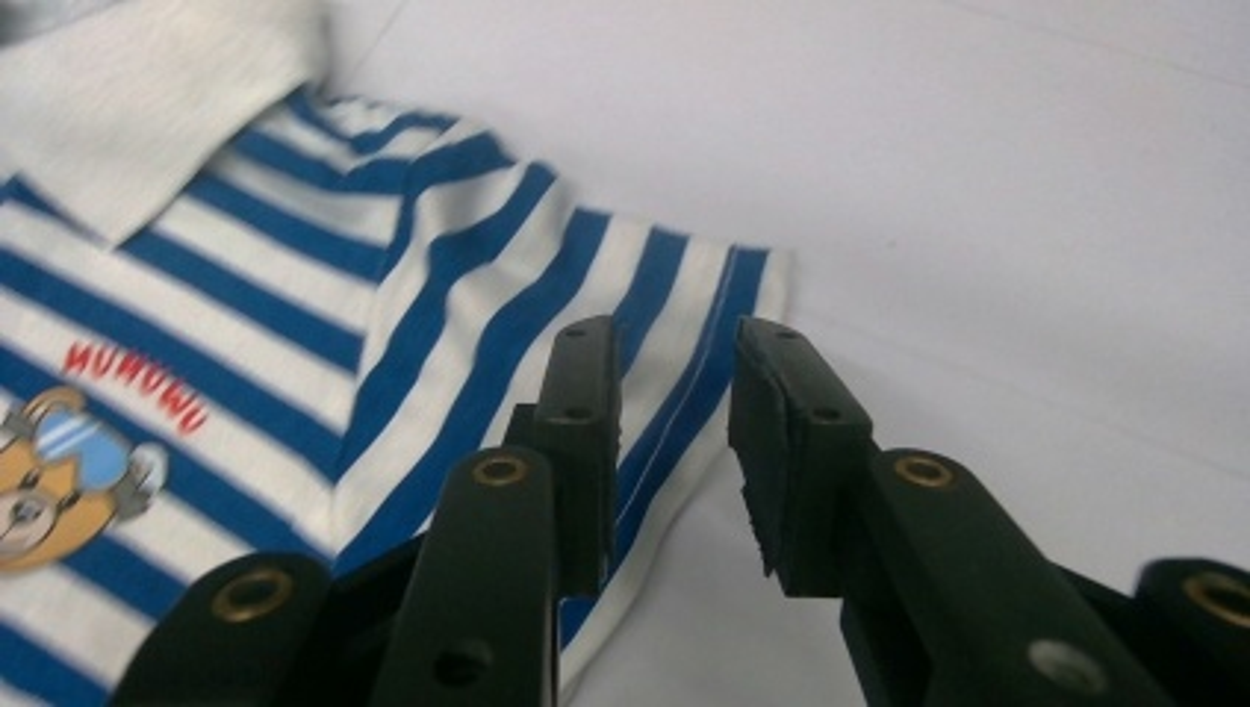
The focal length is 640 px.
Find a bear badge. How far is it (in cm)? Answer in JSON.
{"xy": [72, 475], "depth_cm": 13.4}
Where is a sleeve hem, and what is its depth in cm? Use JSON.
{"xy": [694, 296], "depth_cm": 14.4}
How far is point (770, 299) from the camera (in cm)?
14.4
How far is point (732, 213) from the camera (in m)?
0.151
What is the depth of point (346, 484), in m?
0.132
